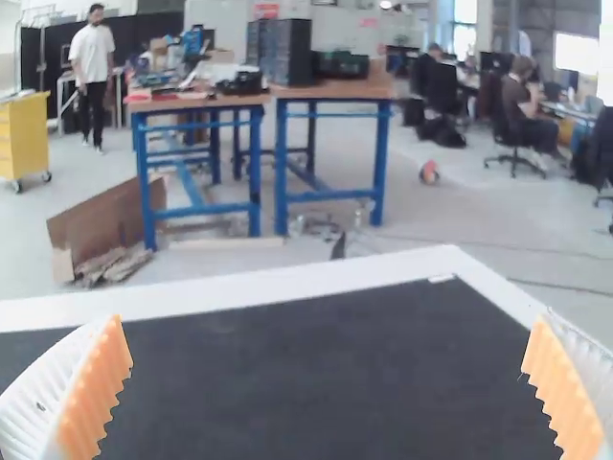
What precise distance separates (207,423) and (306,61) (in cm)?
272.7

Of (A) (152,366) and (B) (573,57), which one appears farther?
(B) (573,57)

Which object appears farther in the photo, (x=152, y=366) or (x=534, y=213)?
(x=534, y=213)

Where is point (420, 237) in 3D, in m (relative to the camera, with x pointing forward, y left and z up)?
(3.396, -0.579, 0.015)

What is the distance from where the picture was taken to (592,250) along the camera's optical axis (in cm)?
329.4

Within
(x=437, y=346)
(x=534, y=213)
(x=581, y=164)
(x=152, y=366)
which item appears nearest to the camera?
(x=152, y=366)

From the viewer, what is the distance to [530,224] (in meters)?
3.72

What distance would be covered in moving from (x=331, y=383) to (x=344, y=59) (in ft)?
8.95

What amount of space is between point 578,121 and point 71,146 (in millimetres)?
6308

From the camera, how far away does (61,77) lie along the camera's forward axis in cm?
655.1

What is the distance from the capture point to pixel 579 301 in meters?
2.58

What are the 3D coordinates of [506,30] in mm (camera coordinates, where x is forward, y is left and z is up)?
(6777, -2567, 3055)

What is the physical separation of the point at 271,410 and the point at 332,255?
236.7 cm

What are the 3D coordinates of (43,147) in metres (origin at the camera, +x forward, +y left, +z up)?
(4.408, 2.821, 0.909)

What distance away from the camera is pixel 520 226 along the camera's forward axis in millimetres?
3686

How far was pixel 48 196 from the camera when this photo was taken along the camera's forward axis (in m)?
4.03

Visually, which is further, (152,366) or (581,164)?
(581,164)

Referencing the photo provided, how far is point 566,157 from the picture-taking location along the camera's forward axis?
5.82 metres

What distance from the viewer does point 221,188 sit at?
4.20m

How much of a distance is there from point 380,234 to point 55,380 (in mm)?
3342

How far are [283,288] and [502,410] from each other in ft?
1.69

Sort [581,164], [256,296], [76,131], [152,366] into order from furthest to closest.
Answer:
[76,131], [581,164], [256,296], [152,366]

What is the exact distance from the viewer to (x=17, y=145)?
4.11m
